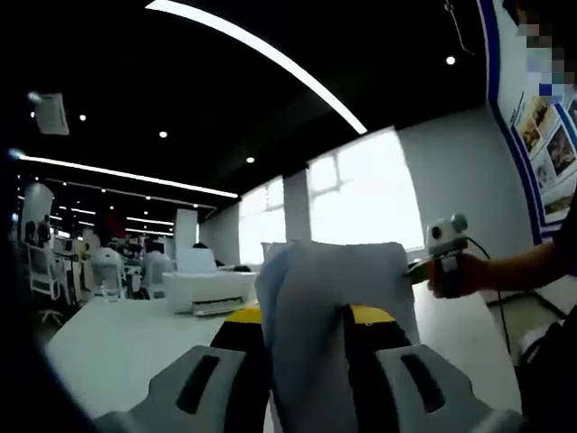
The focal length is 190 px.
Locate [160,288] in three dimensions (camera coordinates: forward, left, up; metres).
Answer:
(1.667, 1.711, -0.841)

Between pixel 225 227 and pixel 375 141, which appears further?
pixel 225 227

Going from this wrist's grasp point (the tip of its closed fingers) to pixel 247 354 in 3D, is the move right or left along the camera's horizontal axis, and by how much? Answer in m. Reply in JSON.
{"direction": "left", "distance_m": 0.020}

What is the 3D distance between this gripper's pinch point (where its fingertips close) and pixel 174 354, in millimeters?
365

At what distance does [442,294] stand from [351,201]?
2644 mm

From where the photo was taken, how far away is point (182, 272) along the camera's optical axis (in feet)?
2.374

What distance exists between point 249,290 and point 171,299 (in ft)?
1.136

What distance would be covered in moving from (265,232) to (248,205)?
1.012 meters

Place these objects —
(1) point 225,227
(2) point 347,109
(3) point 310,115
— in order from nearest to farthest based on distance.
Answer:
(2) point 347,109
(3) point 310,115
(1) point 225,227

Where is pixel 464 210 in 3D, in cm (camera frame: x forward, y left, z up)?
(170.0, -193.1, 8.2)

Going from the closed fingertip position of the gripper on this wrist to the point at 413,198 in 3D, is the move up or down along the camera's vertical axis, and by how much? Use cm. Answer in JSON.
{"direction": "up", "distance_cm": 30.4}

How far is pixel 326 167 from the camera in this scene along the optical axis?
321.6 cm

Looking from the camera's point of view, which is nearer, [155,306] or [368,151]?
[155,306]

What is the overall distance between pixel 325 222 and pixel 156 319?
2.799m

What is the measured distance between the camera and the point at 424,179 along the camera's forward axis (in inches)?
83.23

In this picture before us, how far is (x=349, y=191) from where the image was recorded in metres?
2.858

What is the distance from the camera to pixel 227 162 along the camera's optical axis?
3.495 meters

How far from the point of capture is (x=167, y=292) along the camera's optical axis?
51.4 centimetres

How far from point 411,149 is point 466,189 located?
38.05 inches

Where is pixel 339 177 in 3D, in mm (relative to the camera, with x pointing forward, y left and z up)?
(3015, -560, 650)

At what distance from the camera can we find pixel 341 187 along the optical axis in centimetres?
296.8

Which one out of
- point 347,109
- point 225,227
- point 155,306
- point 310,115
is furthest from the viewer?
point 225,227

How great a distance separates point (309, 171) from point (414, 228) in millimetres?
2093

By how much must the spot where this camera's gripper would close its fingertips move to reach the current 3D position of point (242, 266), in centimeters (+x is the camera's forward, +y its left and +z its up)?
(327.4, 116.9, -88.0)

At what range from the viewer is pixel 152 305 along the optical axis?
1.846 ft

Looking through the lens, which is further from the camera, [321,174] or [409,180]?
[321,174]

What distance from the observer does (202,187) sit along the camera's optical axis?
3709mm
